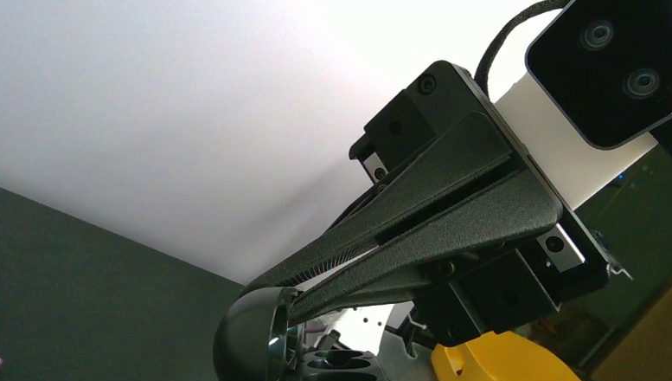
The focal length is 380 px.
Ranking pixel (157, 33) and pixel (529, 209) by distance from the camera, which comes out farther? pixel (157, 33)
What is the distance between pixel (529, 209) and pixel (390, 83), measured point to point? roughly 576 mm
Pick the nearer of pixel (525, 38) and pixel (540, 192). pixel (540, 192)
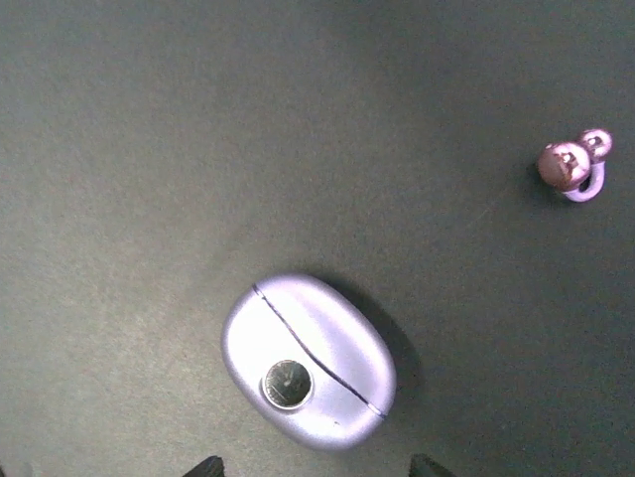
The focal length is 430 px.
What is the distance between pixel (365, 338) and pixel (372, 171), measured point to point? roughly 68 mm
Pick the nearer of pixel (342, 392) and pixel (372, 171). pixel (342, 392)
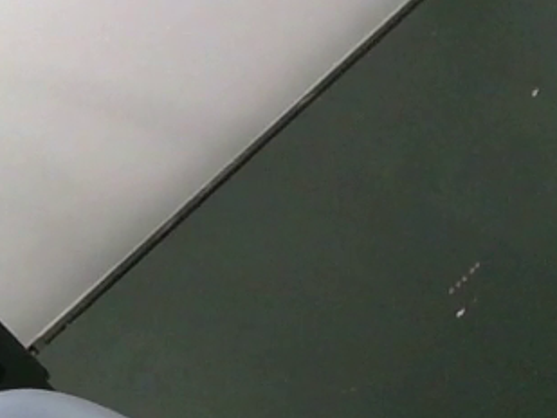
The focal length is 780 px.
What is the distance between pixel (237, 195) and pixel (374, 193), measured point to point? roughly 132 mm
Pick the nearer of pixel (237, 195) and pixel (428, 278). pixel (428, 278)
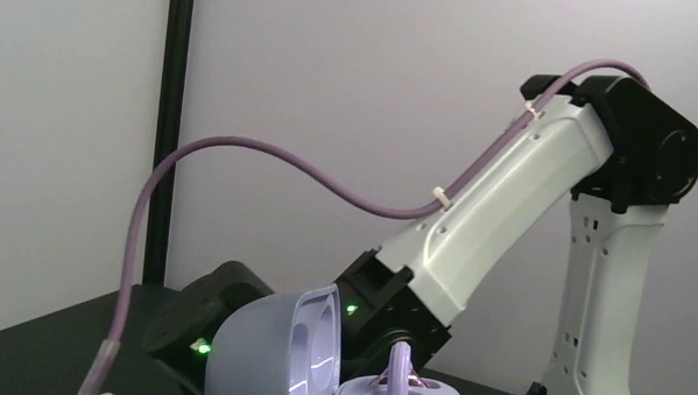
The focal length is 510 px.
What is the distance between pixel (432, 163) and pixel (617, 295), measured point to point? roughly 444 mm
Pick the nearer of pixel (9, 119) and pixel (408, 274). pixel (408, 274)
